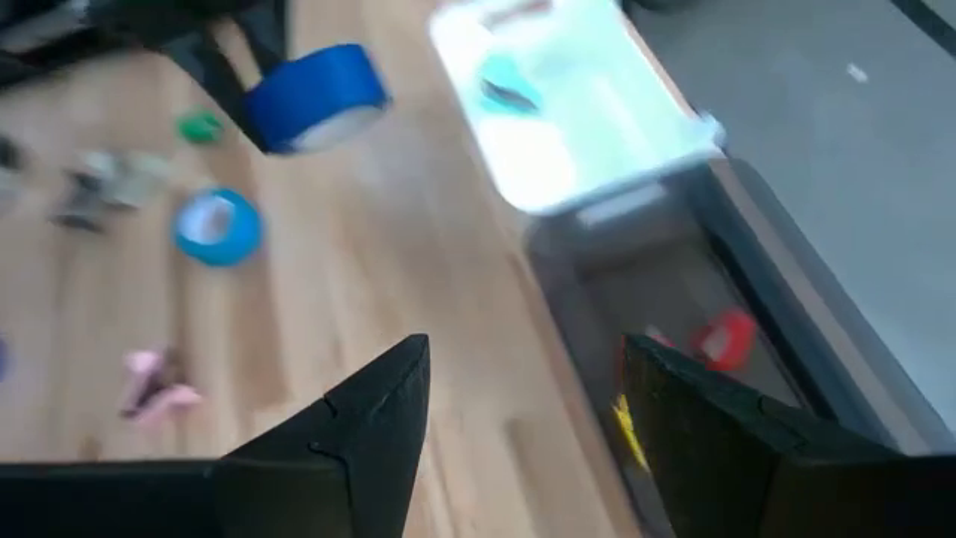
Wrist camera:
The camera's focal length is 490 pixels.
With respect to the gripper tips, the lateral displacement of the blue tape roll @ (317, 99) is 8 cm left.
With respect to the gripper tips, the lateral displacement of the white tray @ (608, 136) is 9 cm right.
In this camera frame, the fingers aim at the blue tape roll @ (317, 99) once they move up.
In the tool frame, the white tray's up/down displacement from the approach line is 2 cm up.
